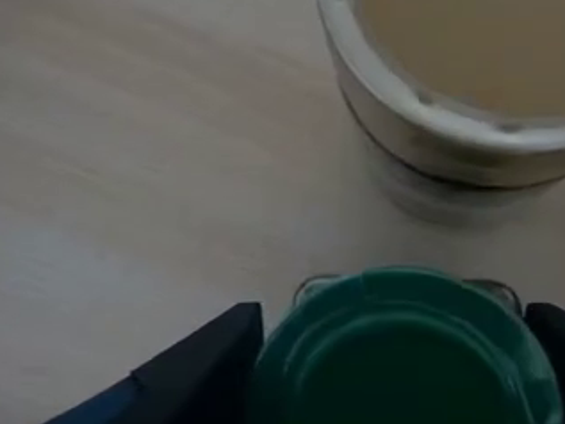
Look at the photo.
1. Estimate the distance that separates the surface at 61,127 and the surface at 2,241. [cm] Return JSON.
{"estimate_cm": 4.5}
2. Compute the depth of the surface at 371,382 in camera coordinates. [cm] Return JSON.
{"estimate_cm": 7.6}
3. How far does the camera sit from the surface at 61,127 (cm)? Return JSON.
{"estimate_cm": 21.6}
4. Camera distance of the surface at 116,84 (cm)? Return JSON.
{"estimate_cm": 21.4}
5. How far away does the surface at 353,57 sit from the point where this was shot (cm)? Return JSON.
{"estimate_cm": 7.9}
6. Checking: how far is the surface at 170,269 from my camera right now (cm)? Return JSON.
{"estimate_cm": 20.0}
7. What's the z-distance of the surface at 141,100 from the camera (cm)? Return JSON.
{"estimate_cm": 21.1}
